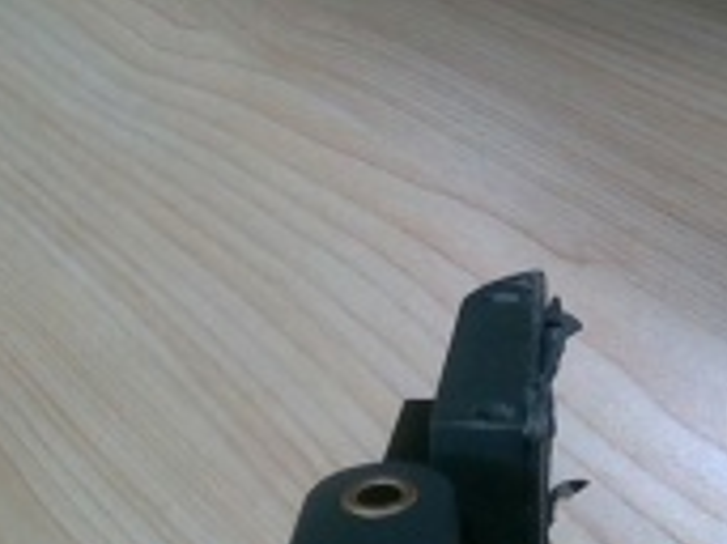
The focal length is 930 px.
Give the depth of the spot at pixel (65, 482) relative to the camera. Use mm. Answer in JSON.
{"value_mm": 235}

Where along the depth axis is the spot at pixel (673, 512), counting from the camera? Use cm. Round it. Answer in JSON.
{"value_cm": 17}

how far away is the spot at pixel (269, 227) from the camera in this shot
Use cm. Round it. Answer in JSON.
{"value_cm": 25}

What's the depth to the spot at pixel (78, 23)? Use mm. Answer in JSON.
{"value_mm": 332}

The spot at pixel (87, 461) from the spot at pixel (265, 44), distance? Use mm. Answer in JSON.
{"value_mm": 128}

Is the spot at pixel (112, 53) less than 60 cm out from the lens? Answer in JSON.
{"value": true}

